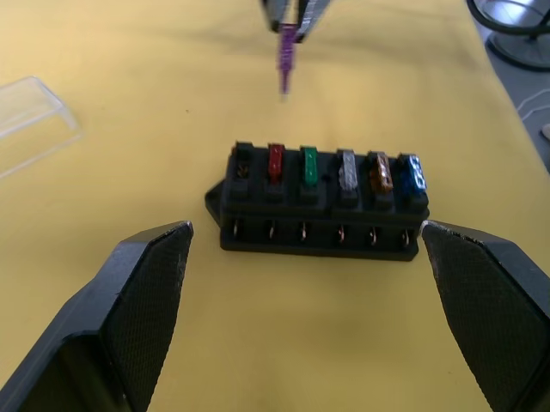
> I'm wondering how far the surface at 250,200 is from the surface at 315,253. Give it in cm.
roughly 4.4 centimeters
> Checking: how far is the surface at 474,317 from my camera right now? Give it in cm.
roughly 7.5 centimeters
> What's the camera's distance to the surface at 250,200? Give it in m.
roughly 0.149 meters
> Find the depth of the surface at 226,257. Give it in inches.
roughly 6.7 inches
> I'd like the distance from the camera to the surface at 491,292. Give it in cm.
roughly 6.9 centimeters
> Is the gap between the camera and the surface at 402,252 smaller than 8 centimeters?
no
